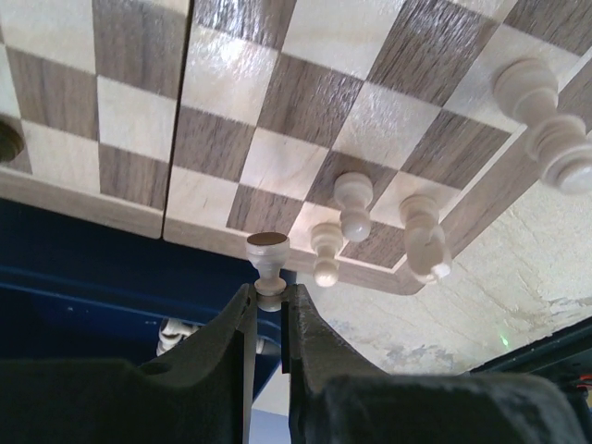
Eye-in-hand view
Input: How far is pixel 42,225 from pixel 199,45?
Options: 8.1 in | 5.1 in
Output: 5.1 in
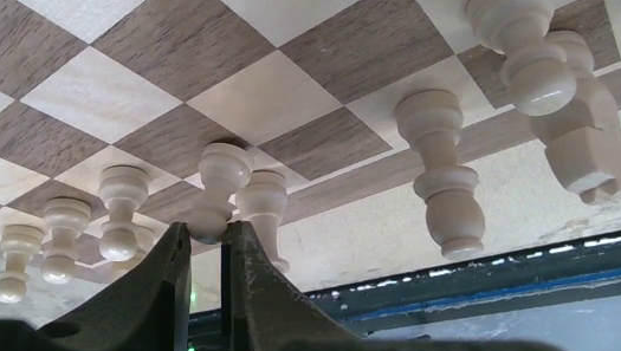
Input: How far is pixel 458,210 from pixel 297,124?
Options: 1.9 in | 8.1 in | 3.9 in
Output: 1.9 in
